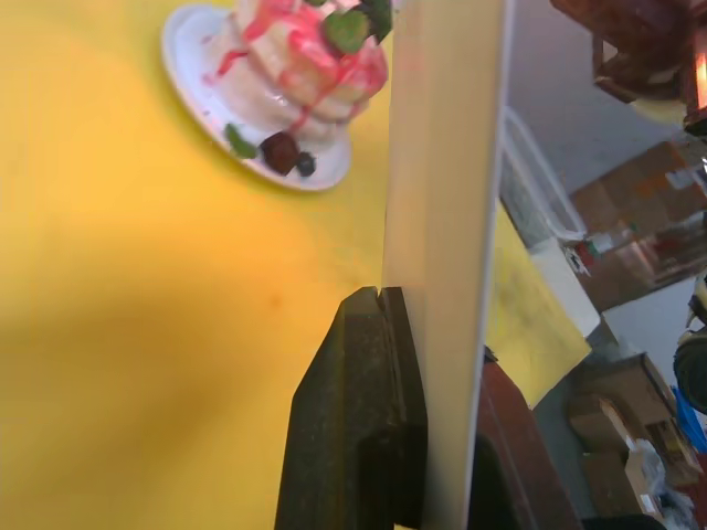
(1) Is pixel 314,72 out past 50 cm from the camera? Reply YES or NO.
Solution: NO
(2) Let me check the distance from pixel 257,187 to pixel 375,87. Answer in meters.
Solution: That's roughly 0.080 m.
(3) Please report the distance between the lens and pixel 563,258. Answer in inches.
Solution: It's about 25.5 in away.
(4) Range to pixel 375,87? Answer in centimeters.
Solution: The depth is 22.5 cm.
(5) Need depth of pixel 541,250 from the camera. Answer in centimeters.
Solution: Approximately 56.8 cm.
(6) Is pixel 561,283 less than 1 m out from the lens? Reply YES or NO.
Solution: YES
